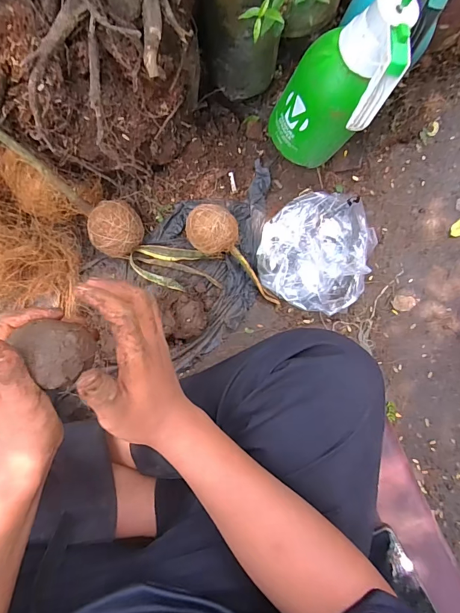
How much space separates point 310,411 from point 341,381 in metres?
0.042

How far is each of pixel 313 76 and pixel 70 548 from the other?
648 millimetres

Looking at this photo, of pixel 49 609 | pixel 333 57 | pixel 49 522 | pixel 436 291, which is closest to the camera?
pixel 49 609

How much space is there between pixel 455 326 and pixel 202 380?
45.4cm

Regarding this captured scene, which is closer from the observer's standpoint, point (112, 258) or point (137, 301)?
point (137, 301)

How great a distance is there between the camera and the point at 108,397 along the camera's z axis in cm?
27.4

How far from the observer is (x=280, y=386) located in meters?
0.371

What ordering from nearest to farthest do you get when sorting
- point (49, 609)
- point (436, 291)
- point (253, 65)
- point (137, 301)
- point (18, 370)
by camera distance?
point (18, 370) < point (137, 301) < point (49, 609) < point (253, 65) < point (436, 291)

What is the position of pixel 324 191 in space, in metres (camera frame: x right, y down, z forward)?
(0.170, -0.208, 0.682)

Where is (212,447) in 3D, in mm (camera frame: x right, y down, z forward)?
(-16, 124, 333)

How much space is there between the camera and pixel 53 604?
0.359m

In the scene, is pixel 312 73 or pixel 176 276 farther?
pixel 176 276

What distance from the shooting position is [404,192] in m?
0.698

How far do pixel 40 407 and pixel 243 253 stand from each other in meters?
0.437

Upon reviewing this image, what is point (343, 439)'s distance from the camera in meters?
0.361

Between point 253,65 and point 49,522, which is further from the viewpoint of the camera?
point 253,65

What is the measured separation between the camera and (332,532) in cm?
33.2

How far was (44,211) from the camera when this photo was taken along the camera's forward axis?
0.600 metres

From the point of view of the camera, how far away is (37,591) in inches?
14.26

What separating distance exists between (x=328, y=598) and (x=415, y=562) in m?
0.254

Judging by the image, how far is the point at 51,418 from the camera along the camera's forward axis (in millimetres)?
290

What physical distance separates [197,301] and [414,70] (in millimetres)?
610

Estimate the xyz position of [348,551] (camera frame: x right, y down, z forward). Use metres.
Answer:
(0.102, 0.211, 0.325)
